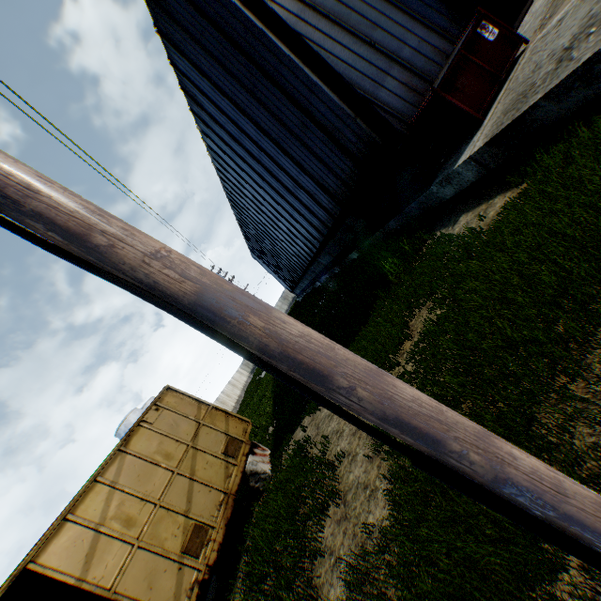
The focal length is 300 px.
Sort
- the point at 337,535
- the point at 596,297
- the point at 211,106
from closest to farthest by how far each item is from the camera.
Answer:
the point at 596,297, the point at 337,535, the point at 211,106

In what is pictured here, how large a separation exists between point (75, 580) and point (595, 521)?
8068 millimetres

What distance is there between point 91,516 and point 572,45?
11758 mm

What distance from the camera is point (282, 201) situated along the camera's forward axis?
54.0ft

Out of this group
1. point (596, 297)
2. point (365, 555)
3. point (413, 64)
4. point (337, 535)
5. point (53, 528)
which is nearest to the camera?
point (596, 297)

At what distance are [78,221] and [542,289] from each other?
363 cm

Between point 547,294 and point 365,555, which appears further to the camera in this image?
point 365,555

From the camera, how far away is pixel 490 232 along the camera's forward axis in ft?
15.2

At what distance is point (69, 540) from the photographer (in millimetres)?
5980

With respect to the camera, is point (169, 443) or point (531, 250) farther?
point (169, 443)

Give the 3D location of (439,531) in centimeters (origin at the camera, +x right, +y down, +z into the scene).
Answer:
(118, 196, 255)

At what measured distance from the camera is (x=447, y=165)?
6.79 m

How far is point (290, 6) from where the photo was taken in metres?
7.51

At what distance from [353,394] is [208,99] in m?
15.2

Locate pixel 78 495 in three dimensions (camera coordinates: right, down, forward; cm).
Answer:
(-487, 427, 659)

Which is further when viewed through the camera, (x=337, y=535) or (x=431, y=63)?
(x=431, y=63)

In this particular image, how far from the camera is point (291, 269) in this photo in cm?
3297

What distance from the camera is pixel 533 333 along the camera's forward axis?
290 centimetres

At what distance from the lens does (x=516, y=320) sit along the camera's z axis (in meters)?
2.97

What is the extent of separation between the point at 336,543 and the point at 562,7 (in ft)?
31.5

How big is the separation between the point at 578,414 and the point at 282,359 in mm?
2233

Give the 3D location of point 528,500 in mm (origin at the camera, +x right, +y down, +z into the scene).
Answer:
(904, 796, 1192)

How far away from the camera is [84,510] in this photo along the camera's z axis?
6480mm
